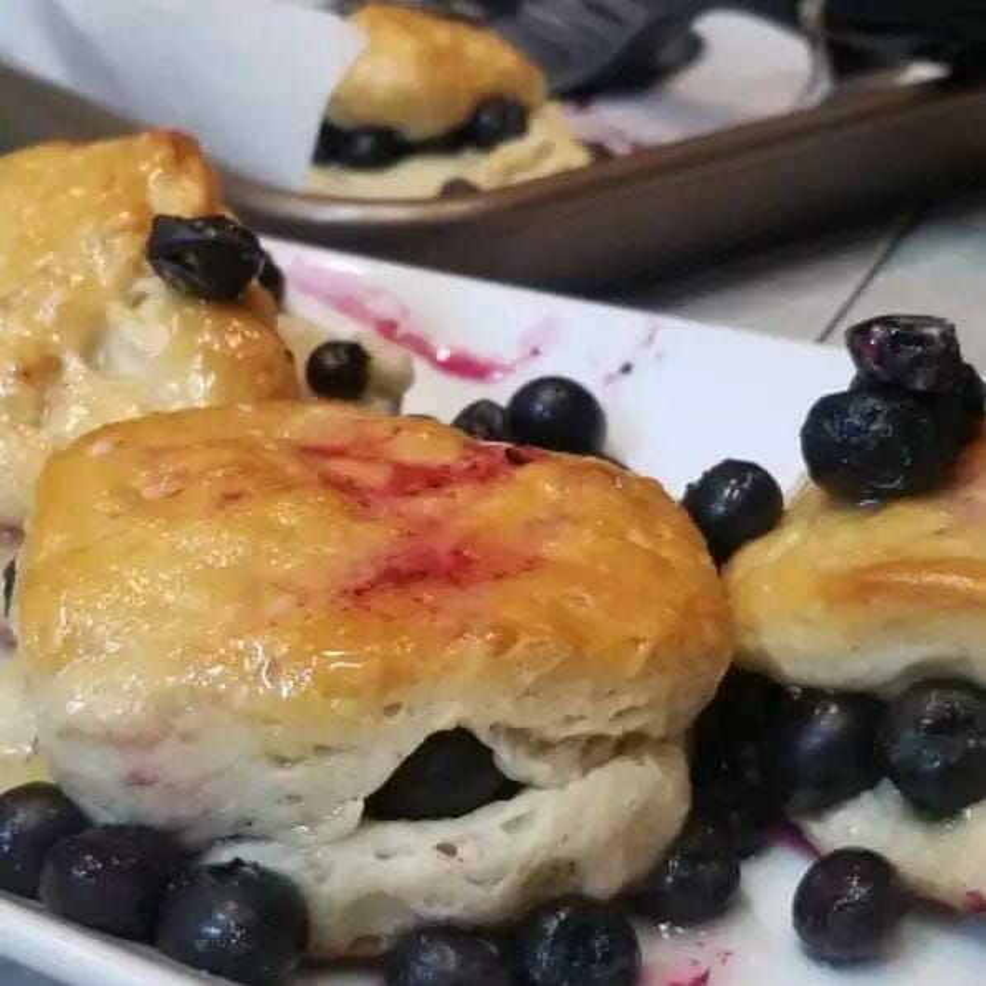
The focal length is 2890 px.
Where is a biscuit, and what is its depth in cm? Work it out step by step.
Pixel: (368, 652)
Opposite edges: (20, 583), (695, 712)
Apparent size = sqrt((695 - 20)^2 + (712 - 583)^2) = 687 px
Actual size: about 6.8 cm
Depth = focal length * actual size / apparent size = 2890 * 6.8 / 687 = 28.6 cm
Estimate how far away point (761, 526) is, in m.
0.321
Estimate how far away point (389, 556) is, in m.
0.291
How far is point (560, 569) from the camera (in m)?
0.292
